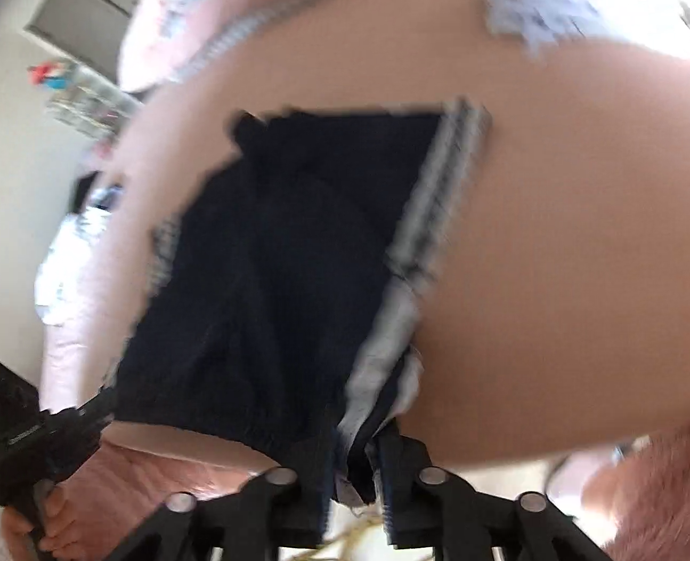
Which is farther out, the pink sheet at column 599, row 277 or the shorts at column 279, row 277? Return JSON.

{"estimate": "shorts"}

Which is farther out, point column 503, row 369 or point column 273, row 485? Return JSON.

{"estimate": "point column 503, row 369"}

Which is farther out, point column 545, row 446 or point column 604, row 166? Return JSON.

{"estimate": "point column 604, row 166"}

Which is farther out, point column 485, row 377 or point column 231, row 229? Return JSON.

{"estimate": "point column 231, row 229"}

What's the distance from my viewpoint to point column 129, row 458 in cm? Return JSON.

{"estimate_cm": 18.2}

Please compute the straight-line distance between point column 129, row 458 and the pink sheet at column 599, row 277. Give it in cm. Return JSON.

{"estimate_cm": 30.9}

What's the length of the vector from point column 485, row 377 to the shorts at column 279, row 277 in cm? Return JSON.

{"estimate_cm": 11.6}

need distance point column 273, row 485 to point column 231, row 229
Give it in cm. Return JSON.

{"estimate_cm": 18.8}

